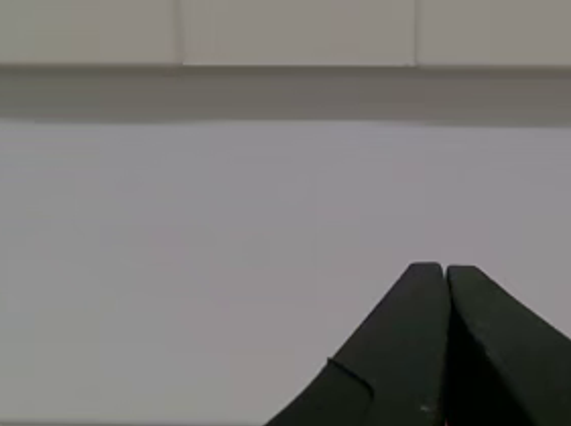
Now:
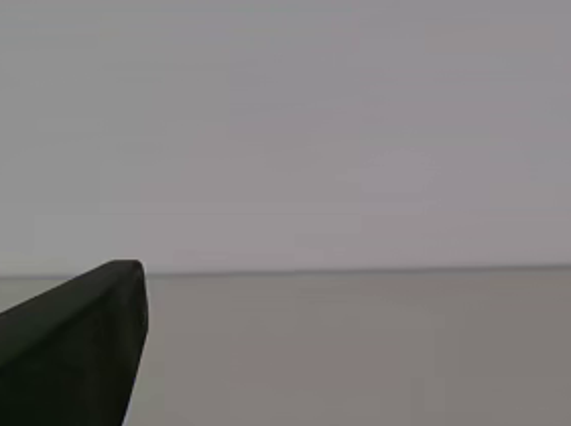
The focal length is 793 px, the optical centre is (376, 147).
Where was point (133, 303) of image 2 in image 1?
on the gripper
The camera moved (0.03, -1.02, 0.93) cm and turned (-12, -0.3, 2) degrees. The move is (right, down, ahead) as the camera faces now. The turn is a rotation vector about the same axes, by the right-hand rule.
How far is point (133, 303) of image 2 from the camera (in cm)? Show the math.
Match in image 1: it moves with the camera, so can't triangulate
Depth by eye ≈ 10.2 cm
